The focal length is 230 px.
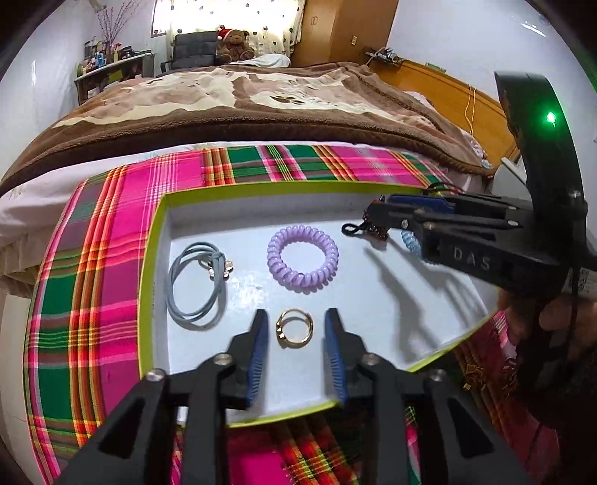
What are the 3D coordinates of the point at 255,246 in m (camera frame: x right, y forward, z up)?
(-0.029, 0.167, 0.007)

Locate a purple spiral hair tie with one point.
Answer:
[302,261]

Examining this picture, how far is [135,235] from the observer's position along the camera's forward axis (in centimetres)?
15.5

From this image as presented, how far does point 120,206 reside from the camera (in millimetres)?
170

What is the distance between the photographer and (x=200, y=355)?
0.113 meters

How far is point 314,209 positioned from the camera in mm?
194

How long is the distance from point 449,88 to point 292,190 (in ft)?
5.164

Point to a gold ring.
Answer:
(295, 328)

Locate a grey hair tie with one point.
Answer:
[194, 287]

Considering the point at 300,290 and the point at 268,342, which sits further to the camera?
the point at 300,290

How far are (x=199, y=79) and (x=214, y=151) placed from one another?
38.40 inches

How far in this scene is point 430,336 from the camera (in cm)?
14.2

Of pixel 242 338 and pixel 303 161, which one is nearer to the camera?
pixel 242 338

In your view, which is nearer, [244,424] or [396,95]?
[244,424]

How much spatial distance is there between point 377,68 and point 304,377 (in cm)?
215.1

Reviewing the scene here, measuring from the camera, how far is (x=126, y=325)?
0.112 meters

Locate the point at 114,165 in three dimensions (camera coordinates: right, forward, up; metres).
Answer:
(-0.310, 0.279, 0.156)

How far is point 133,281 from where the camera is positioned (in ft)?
0.432

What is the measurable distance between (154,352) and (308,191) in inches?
6.24

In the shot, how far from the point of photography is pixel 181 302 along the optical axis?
5.11 inches
